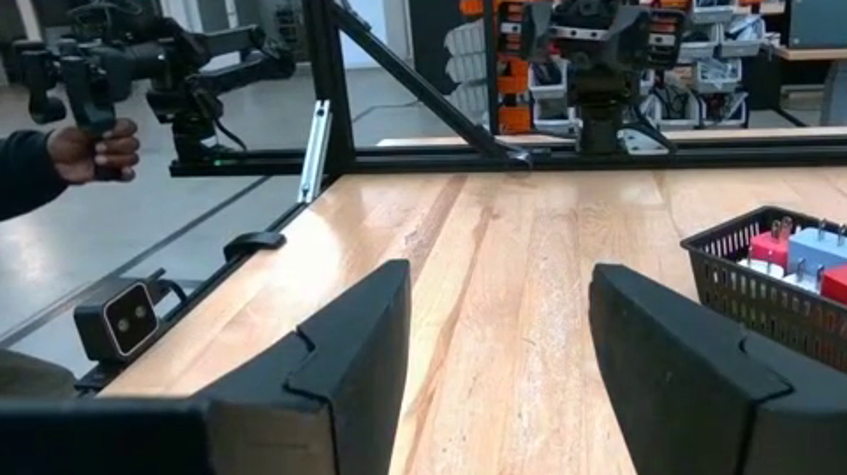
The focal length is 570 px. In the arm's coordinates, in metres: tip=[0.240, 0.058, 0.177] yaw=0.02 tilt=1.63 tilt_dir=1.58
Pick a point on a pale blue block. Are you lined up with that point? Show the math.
Pale blue block: pixel (830, 247)
Going straight down, the gripper lands: below the image
Gap right in the image ≈ 0.245 m
Gap up in the image ≈ 0.260 m
Image right, in the arm's axes = (cos(yaw), sin(yaw)) = (cos(0.02), sin(0.02)) = (1.000, 0.020)
Image up, in the arm's axes = (-sin(yaw), cos(yaw)) = (-0.020, 1.000)
Move = gap right · image right + gap up · image up = 0.245 · (1.000, 0.020) + 0.260 · (-0.020, 1.000) = (0.240, 0.265) m
Target = tip + move = (0.240, 0.058) + (0.240, 0.265) = (0.480, 0.323) m
Distance to move = √(0.240² + 0.265²) = 0.358 m
Lined up (within 0.02 m)? 0.358 ≥ 0.02, so no
